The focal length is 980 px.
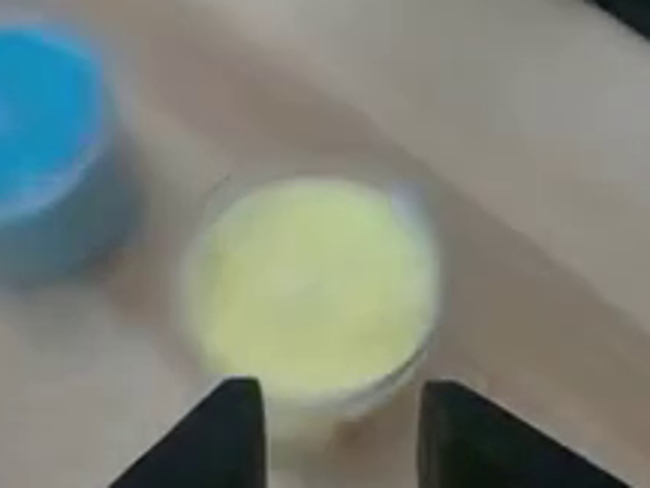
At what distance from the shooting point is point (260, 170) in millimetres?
240

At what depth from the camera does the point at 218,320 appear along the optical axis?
7.11 inches

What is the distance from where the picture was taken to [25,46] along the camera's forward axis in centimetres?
20.8

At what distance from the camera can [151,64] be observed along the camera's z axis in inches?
9.98

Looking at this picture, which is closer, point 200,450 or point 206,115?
point 200,450

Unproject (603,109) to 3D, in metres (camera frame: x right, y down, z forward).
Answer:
(0.068, -0.033, 0.247)

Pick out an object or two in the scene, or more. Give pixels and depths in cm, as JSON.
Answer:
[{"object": "yellow cup", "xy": [311, 287], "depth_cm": 18.4}]

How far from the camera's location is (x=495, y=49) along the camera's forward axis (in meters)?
0.255

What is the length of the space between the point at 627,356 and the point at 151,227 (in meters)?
0.112

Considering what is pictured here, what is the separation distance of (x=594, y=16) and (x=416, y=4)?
4.6cm

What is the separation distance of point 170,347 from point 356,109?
0.077 m

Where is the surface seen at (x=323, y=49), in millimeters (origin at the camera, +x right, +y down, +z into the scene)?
(-1, -51, 255)

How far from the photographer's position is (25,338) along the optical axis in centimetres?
22.0

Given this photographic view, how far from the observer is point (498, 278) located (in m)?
0.227

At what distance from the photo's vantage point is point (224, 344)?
0.178m

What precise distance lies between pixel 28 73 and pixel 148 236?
48mm
